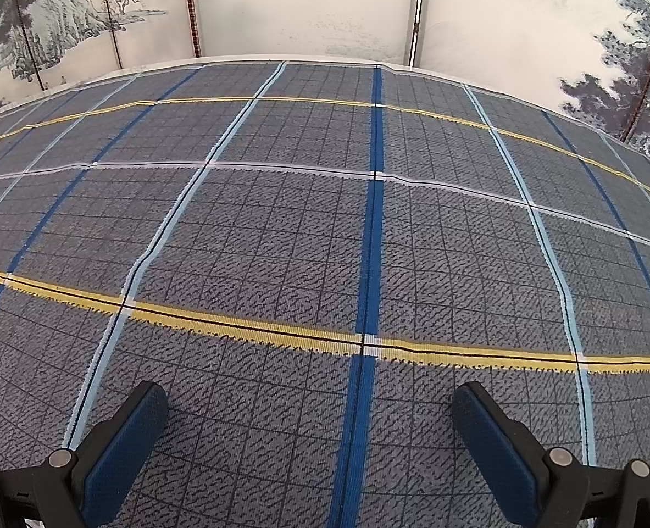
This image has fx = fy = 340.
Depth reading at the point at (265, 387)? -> Approximately 11.2 cm
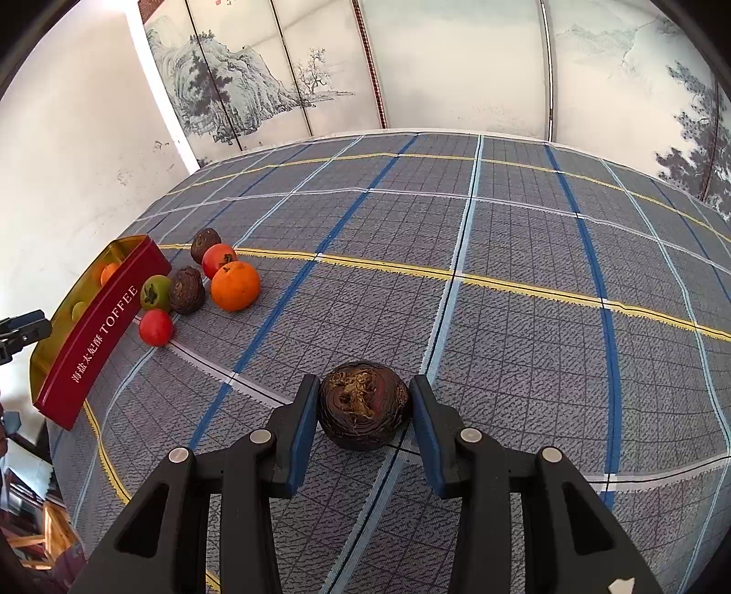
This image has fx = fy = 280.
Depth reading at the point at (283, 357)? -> Approximately 15.6 cm
